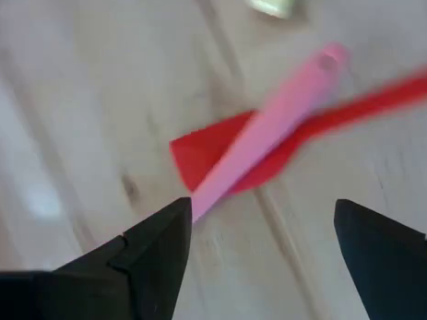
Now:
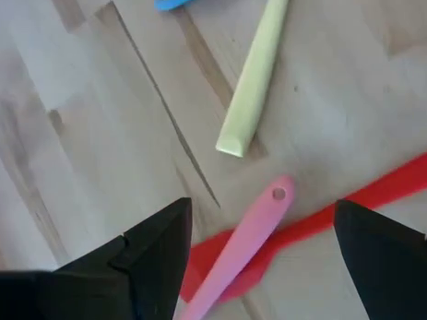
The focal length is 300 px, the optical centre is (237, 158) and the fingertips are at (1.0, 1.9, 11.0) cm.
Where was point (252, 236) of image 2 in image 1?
[280, 116]
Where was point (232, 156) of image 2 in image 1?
[268, 15]
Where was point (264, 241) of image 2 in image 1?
[295, 124]
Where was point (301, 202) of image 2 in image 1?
[344, 84]
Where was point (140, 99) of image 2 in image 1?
out of view
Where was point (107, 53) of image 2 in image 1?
out of view
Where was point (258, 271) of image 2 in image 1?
[278, 163]
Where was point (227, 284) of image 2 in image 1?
[239, 176]
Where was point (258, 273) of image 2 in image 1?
[278, 165]
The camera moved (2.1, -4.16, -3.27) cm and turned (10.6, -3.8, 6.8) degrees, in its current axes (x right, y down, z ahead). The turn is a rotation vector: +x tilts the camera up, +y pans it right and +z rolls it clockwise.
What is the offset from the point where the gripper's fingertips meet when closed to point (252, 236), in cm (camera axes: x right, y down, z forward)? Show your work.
Match in image 1: (280, 116)
Lens distortion: small
Without the rotation = (280, 116) rotated by (-10.6, 3.8, -6.8) degrees = (298, 166)
Disparity in y = 166 − 236 = -70 px
Pixels from centre = 166 − 158 = 8 px
Depth = (focal length × move down − pixels from centre × move ahead) / disparity = (300 × (-4.16) − 8 × (-3.27)) / (-70) = (-1248 − (-26.16)) / (-70) = -1221.84 / (-70) = 17.5 cm
Right of the camera = (x − centre x) × depth / focal length = (252 − 237) × 17.5 / 300 = 0.9 cm
Down from the camera = (y − centre y) × depth / focal length = (236 − 158) × 17.5 / 300 = 4.5 cm
Offset = (right, down, depth) − fingertips = (0.9, 4.5, 17.5) − (1.0, 1.9, 11.0) = (-0.1, 2.6, 6.5) cm
Between the fingers? no
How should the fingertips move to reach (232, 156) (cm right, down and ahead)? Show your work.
Match in image 1: (268, 15)
Lens distortion: small
Without the rotation = (268, 15) rotated by (-10.6, 3.8, -6.8) degrees = (272, 74)
Disparity in y = 74 − 156 = -82 px
Pixels from centre = 74 − 158 = -84 px
Depth = (focal length × move down − pixels from centre × move ahead) / disparity = (300 × (-4.16) − (-84) × (-3.27)) / (-82) = (-1248 − 274.68) / (-82) = -1522.68 / (-82) = 18.6 cm
Right of the camera = (x − centre x) × depth / focal length = (232 − 237) × 18.6 / 300 = -0.3 cm
Down from the camera = (y − centre y) × depth / focal length = (156 − 158) × 18.6 / 300 = -0.1 cm
Offset = (right, down, depth) − fingertips = (-0.3, -0.1, 18.6) − (1.0, 1.9, 11.0) = (-1.3, -2.0, 7.6) cm
Between the fingers? no
